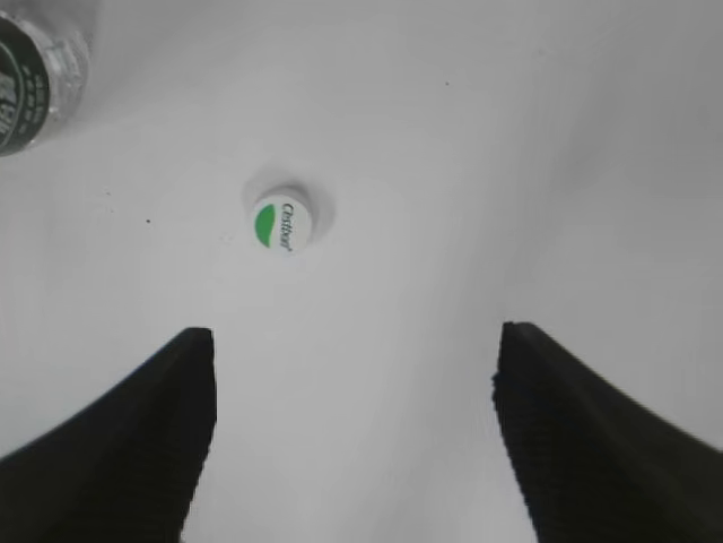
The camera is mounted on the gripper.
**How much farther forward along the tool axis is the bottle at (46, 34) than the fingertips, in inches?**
6.1 in

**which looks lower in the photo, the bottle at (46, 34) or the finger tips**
The finger tips

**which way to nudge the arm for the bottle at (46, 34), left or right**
Left

